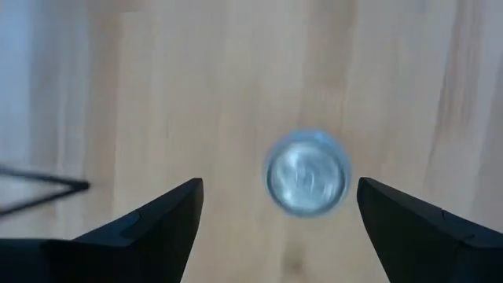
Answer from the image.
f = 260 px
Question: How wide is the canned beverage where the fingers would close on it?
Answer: 0.098 m

